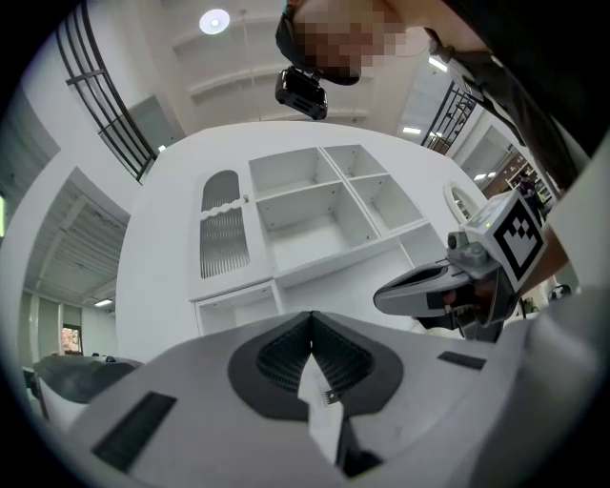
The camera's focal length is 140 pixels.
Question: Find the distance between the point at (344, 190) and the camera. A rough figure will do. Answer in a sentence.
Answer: The point at (344, 190) lies at roughly 616 mm from the camera.

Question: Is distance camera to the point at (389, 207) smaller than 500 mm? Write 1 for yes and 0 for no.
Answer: 0

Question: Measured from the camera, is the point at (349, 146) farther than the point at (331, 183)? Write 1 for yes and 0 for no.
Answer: 1

